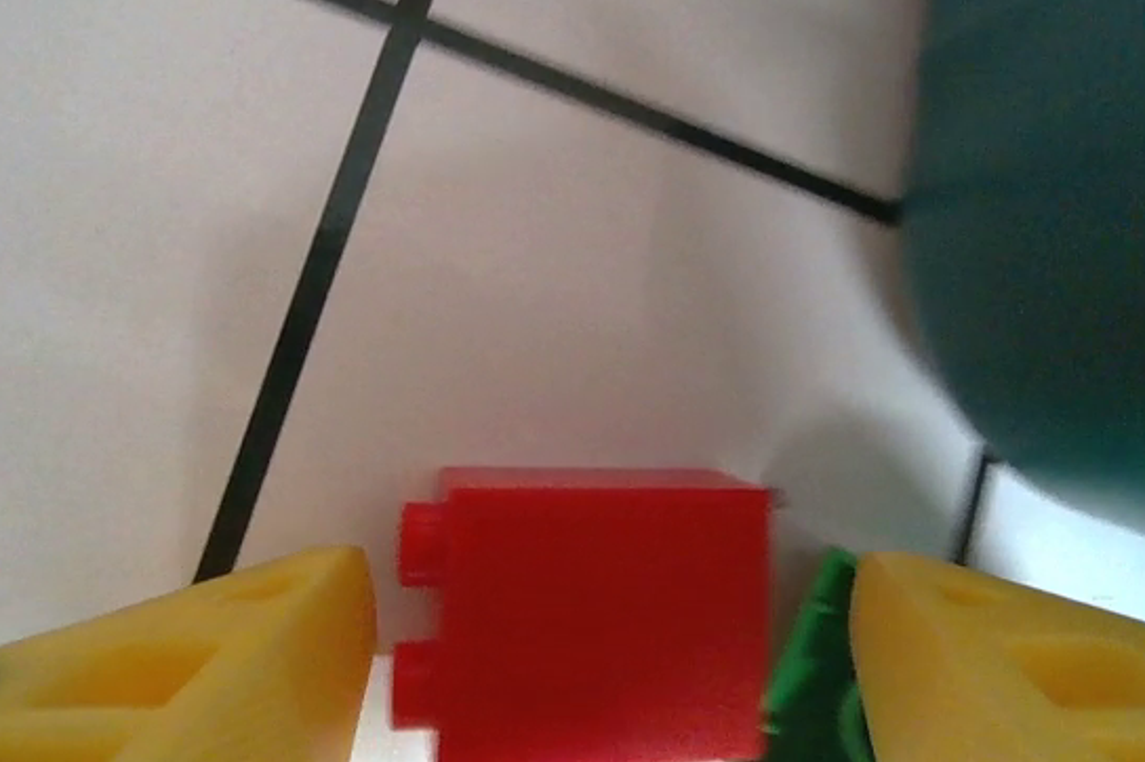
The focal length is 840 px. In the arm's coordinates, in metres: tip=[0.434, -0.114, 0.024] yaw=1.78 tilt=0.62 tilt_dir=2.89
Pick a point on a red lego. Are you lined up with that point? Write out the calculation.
Red lego: at (600, 645)
Spot straight below the gripper: (612, 590)
Gap right in the picture ≈ -0.001 m
Gap up in the picture ≈ -0.006 m
Picture right, in the arm's axes = (cos(yaw), sin(yaw)) = (cos(1.78), sin(1.78)) = (-0.208, 0.978)
Picture up, in the arm's axes = (-sin(yaw), cos(yaw)) = (-0.978, -0.208)
Move = gap right × picture right + gap up × picture up = -0.001 × (-0.208, 0.978) + (-0.006) × (-0.978, -0.208) = (0.006, 0.000) m
Target = tip + move = (0.434, -0.114) + (0.006, 0.000) = (0.440, -0.114) m
Length of the move = √(0.006² + 0.000²) = 0.006 m
Lined up (within 0.02 m)? 0.006 < 0.02, so yes
